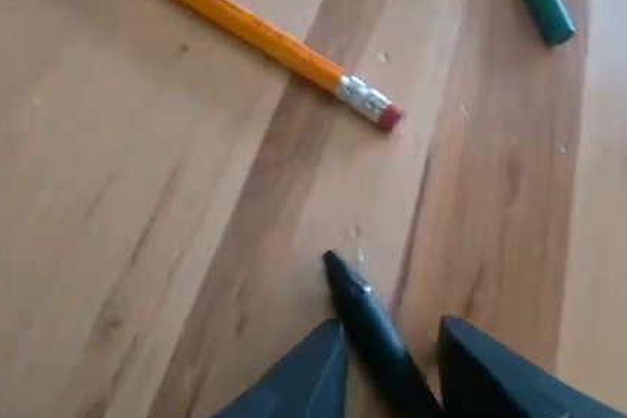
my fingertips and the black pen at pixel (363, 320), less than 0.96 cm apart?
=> No
